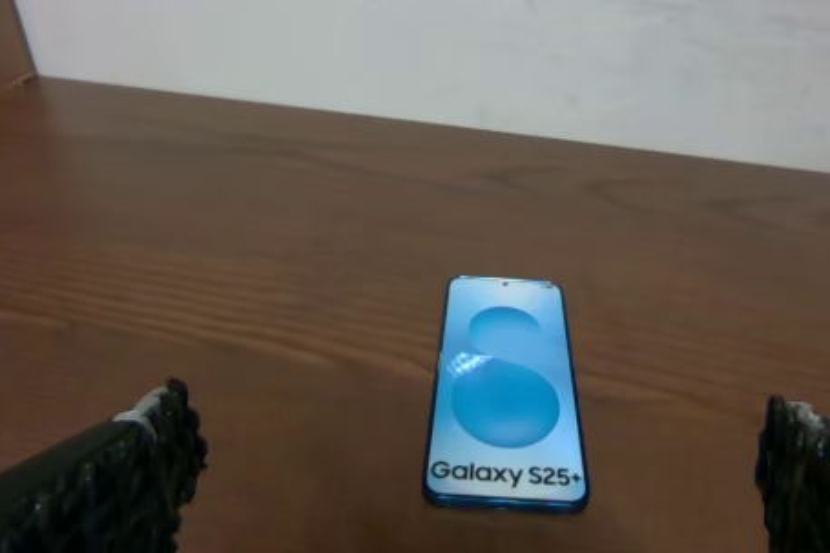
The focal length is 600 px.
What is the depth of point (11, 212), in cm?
43.0
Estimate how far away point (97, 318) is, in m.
0.34
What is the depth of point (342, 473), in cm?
27.3
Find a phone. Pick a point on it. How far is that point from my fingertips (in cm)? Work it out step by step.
Where the fingertips would meet: pixel (478, 435), depth ≈ 9.5 cm
Phone: pixel (506, 449), depth ≈ 28.0 cm
Ahead = object depth - fingertip depth = 28.0 - 9.5 = 18.5 cm
Right of the fingertips ≈ 1.1 cm
Down from the fingertips ≈ 7.3 cm
Distance = √(ahead² + right² + down²) = √(18.5² + 1.1² + 7.3²) = 19.9 cm
